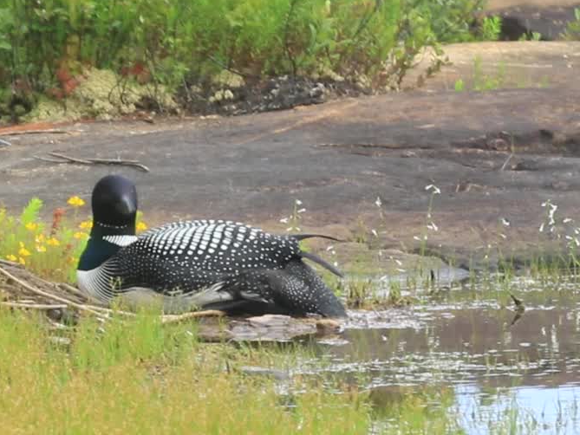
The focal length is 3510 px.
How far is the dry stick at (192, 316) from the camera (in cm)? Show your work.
Endpoints: (161, 319), (223, 312)
Physical size ≈ 27.5 cm
Size in pixels = sqrt((223 - 161)^2 + (319 - 312)^2) = 62 px
Depth = focal length * physical size / size in pixels = 3510 * 27.5 / 62 = 1556.9 cm
